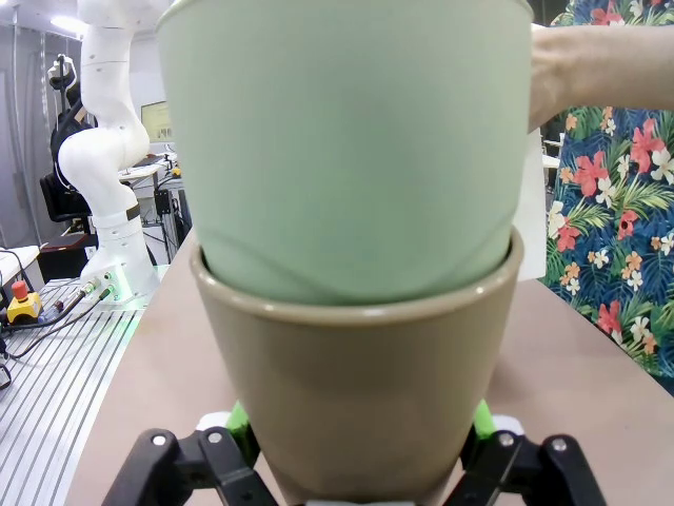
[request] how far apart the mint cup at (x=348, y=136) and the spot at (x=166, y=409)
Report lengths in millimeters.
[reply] About 358mm apart.
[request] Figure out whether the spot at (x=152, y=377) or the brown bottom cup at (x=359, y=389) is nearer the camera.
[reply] Should be the brown bottom cup at (x=359, y=389).
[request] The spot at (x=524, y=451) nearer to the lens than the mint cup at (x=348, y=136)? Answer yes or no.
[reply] No
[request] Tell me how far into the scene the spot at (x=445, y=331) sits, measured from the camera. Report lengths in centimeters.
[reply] I'd estimate 6.4cm.
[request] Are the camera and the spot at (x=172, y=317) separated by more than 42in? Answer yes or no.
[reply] No
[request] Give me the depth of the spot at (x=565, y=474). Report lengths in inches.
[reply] The camera is 2.7in from the spot at (x=565, y=474).
